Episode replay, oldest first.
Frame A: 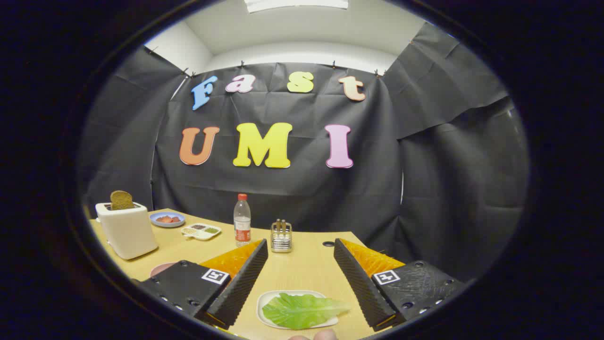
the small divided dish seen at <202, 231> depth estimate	20 inches
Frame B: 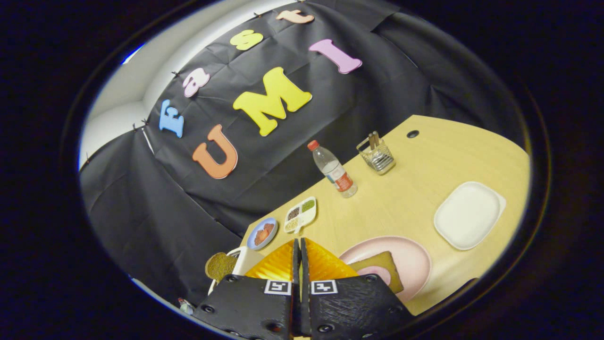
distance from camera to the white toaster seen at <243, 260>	9 inches
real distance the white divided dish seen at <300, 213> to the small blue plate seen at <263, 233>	8 inches
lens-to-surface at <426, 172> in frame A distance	25 inches
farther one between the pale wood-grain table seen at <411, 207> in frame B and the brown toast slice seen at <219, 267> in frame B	the pale wood-grain table
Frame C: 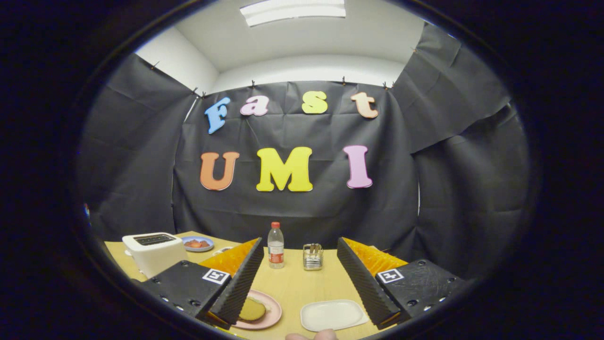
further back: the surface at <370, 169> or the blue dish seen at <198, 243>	the surface at <370, 169>
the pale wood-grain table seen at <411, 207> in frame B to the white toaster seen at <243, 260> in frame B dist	15 inches
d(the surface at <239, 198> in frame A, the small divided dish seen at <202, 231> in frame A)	12 inches
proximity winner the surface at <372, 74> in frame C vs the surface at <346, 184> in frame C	the surface at <346, 184> in frame C
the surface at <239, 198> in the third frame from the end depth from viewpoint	19 inches
